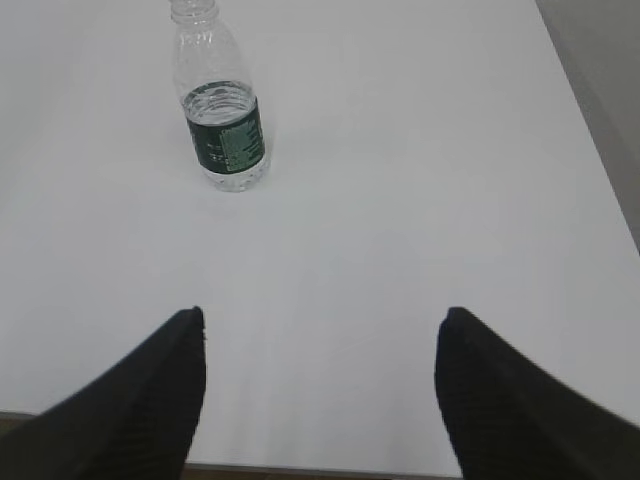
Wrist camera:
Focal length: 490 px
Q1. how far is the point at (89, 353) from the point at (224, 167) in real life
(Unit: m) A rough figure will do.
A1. about 0.18 meters

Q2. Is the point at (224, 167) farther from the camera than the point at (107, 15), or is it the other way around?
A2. the point at (107, 15)

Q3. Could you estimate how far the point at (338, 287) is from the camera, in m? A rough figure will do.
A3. about 0.38 meters

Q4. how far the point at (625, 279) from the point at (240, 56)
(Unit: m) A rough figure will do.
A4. about 0.34 meters

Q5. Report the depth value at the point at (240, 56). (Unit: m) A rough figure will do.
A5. about 0.38 meters

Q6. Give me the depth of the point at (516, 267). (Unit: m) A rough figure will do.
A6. about 0.39 meters

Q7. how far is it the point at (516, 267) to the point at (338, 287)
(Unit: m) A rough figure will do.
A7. about 0.14 meters

